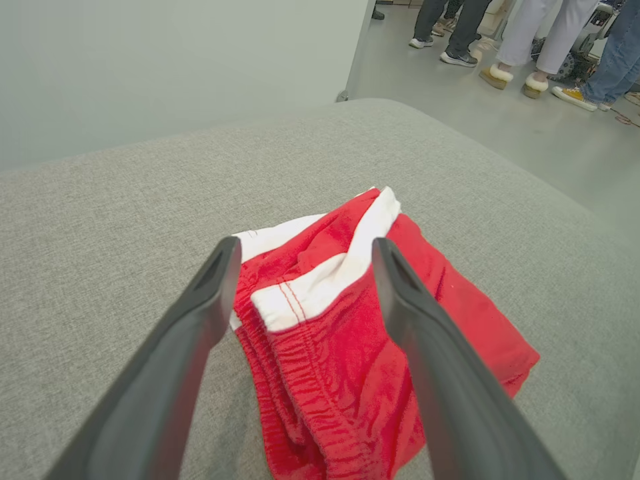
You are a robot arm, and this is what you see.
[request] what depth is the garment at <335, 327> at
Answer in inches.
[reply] around 6.0 in
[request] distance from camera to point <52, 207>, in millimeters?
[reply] around 212 mm
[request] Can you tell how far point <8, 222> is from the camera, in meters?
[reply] around 0.194 m
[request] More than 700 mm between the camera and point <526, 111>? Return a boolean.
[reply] true
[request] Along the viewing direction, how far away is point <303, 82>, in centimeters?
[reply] around 72.6 cm
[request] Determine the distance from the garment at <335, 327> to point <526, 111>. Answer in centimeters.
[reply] around 185.0 cm
